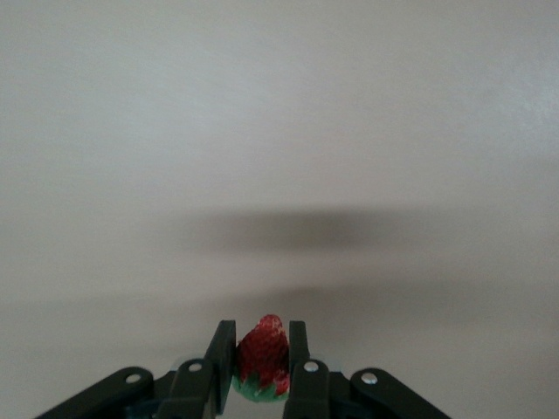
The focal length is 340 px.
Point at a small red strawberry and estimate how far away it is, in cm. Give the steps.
Location: (265, 354)
Endpoints: (260, 319), (260, 401)
Size in the image = 401 - 319 = 82 px
True size ≈ 3.4 cm
Distance from the camera = focal length × true size / size in the image = 340 × 3.4 / 82 = 14.1 cm
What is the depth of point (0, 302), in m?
0.24
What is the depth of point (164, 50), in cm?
22.5
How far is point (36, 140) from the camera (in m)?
0.23
